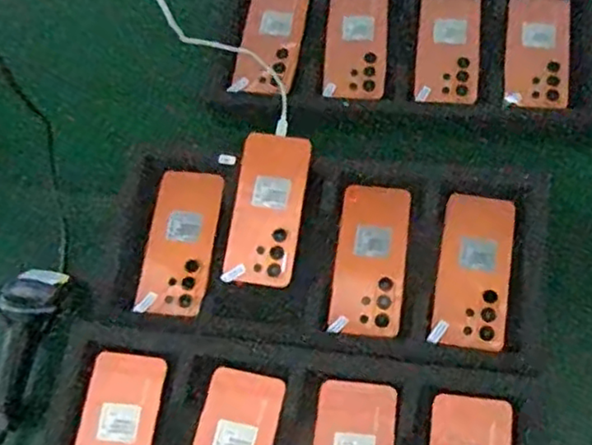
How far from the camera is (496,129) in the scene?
0.763m

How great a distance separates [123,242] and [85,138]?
13.7cm

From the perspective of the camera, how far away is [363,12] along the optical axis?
0.848 m

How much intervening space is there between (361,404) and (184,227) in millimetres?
293

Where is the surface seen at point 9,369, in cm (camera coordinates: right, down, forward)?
(-31.0, 16.0, 74.2)

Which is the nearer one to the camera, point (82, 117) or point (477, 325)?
point (477, 325)

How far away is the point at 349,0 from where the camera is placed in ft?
2.818

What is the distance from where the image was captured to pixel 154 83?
0.820 m

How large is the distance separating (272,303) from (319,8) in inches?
15.99

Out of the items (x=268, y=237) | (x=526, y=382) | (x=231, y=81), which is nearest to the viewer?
(x=526, y=382)

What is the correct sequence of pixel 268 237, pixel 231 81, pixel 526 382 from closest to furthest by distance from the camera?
pixel 526 382
pixel 268 237
pixel 231 81

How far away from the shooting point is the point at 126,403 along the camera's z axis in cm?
69.9

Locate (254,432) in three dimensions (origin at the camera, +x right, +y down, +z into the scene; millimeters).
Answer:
(-41, 213, 668)

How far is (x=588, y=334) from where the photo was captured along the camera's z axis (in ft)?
2.290

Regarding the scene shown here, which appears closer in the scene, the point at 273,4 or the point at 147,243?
the point at 147,243

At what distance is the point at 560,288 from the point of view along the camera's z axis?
28.17 inches

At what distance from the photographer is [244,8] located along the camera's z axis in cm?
86.4

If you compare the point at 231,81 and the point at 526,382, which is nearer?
the point at 526,382

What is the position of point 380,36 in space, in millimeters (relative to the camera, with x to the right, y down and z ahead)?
(112, -244, 835)

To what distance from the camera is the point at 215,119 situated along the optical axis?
2.764ft

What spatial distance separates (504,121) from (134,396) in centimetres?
52.6

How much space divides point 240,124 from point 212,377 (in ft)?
1.098

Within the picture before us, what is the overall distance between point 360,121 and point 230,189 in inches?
7.01
